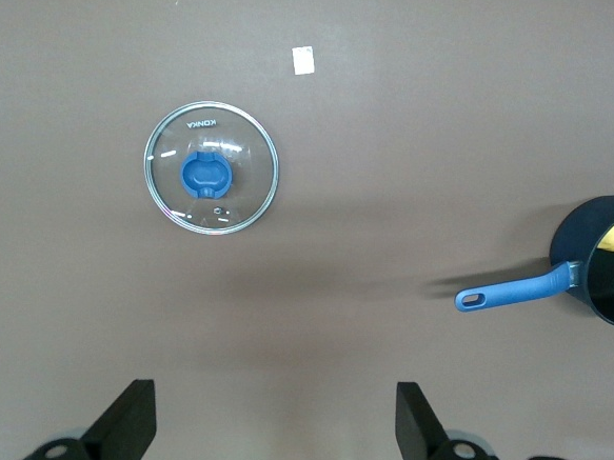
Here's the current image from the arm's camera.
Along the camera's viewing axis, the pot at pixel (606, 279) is 59.1 centimeters out.
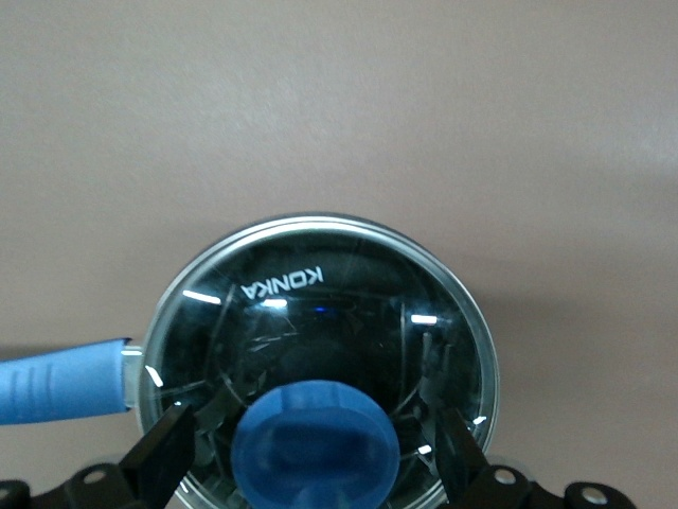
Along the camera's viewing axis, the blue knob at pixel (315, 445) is 14.1 centimeters out.
